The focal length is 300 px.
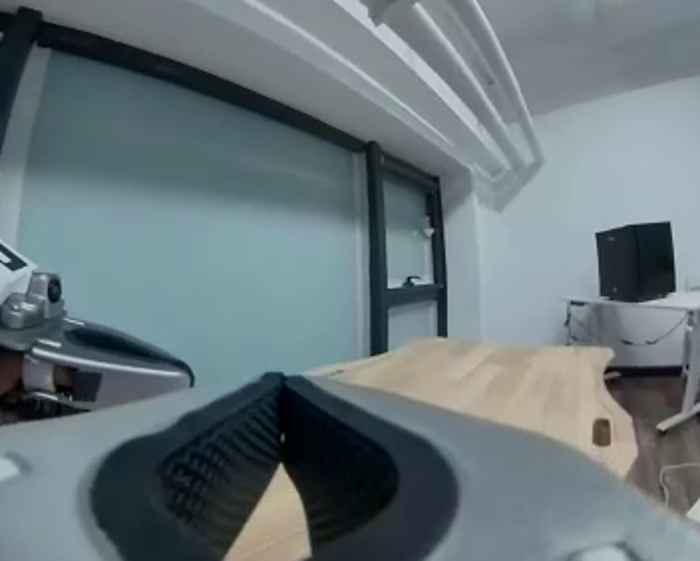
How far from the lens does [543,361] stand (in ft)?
3.179

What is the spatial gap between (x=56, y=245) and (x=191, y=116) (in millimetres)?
669

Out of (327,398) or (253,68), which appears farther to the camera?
(253,68)

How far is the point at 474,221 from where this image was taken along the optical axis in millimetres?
2306

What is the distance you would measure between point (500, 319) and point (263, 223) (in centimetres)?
279.0

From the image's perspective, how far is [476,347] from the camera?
4.051 feet

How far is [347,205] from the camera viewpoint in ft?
5.359

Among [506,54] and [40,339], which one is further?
[506,54]

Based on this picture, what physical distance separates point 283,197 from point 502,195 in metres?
2.700

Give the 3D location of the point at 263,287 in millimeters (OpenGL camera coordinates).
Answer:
(-351, -34, -1206)

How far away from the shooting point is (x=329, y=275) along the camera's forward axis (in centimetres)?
152.3

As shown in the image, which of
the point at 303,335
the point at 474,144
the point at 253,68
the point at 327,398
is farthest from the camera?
the point at 474,144

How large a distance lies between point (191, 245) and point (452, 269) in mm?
2007

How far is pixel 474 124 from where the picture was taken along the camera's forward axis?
83.16 inches

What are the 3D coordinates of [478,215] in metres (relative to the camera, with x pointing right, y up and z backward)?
(1.045, 0.491, -2.390)

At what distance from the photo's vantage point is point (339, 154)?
1.583 m

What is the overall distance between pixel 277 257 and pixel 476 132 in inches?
74.03

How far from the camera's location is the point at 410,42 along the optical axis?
1.093 meters

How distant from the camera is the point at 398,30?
3.313 ft

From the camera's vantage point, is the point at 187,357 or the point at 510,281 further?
the point at 510,281

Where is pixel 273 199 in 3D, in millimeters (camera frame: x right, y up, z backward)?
(-324, 346, -1233)

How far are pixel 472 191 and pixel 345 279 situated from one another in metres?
1.375

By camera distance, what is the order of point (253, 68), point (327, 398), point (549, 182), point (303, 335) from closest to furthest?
point (327, 398)
point (253, 68)
point (303, 335)
point (549, 182)
